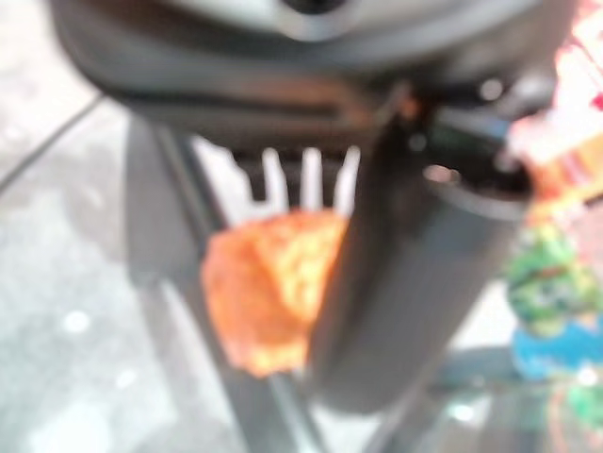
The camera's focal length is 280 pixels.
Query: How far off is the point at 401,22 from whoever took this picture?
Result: The point at 401,22 appears at a camera distance of 3.9 centimetres.
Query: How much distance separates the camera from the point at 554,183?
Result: The point at 554,183 has a depth from the camera of 32.7 centimetres.
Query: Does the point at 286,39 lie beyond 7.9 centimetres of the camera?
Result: no
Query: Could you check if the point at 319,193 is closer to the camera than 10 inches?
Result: yes
